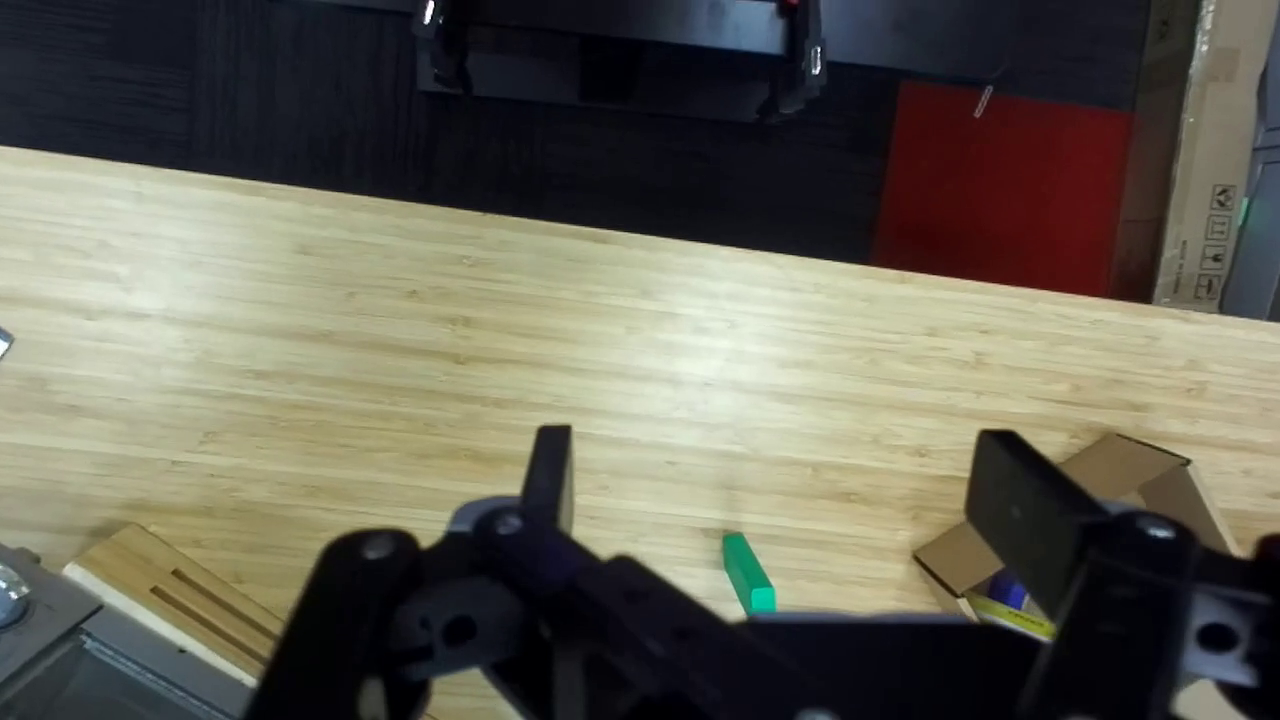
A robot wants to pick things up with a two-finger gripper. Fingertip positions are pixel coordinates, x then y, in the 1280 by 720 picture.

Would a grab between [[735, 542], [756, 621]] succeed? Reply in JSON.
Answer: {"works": true}

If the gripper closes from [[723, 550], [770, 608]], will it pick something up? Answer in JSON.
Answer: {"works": true}

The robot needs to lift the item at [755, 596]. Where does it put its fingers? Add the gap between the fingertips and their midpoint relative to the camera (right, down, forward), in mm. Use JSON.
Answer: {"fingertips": [[721, 564], [779, 591]], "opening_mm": 43, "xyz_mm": [72, 140, 478]}

